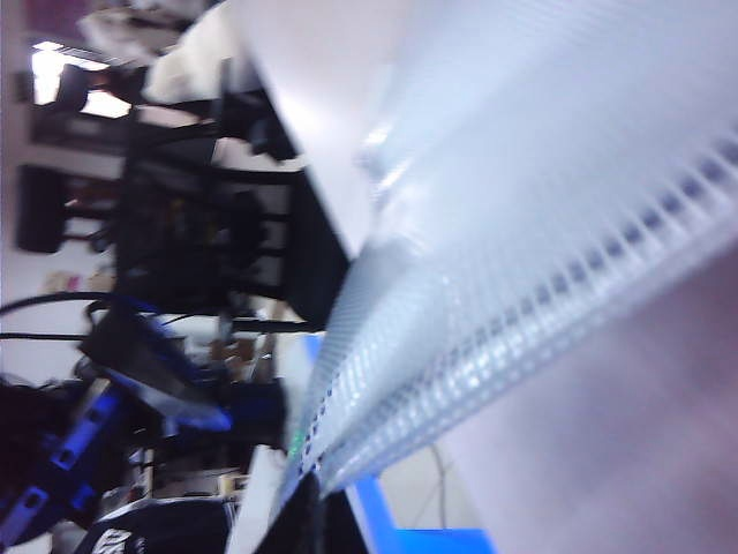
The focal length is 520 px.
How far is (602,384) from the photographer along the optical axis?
0.190 metres

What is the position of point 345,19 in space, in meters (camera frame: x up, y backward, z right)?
(0.239, -0.492, -0.028)

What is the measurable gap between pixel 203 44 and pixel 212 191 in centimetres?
51.2

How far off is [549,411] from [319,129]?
0.402 metres

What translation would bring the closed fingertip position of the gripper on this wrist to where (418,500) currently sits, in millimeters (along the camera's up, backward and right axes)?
(-97, -218, 34)

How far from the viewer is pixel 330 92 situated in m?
0.514

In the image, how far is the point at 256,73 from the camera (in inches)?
65.30

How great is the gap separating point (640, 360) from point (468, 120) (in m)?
0.157

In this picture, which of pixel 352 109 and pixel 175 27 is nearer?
pixel 352 109

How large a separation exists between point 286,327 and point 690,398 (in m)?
1.434

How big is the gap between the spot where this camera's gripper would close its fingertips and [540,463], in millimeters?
147

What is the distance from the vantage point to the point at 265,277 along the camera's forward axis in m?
1.776

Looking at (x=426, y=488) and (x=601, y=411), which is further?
(x=426, y=488)

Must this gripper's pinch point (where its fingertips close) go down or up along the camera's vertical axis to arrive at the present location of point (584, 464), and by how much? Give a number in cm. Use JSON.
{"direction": "down", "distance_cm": 3.3}

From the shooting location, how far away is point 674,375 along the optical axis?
0.541ft

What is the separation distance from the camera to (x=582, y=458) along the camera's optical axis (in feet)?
0.640

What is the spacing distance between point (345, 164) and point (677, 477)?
354 mm

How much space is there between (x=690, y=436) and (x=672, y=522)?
27 mm

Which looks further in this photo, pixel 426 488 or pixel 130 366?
pixel 426 488

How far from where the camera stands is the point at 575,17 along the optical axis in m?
0.218

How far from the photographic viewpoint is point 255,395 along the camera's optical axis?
530mm

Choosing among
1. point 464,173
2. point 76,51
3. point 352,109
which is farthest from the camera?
point 76,51

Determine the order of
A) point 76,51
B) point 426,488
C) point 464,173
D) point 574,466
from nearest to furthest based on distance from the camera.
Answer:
point 574,466 < point 464,173 < point 426,488 < point 76,51

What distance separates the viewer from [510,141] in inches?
9.42

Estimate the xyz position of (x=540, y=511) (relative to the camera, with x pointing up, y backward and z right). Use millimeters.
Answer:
(-95, -212, 66)

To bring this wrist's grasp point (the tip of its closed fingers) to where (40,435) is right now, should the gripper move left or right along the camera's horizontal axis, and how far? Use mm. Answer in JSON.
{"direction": "left", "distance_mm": 136}

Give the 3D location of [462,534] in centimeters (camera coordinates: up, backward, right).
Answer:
(-12.9, -26.3, 4.4)
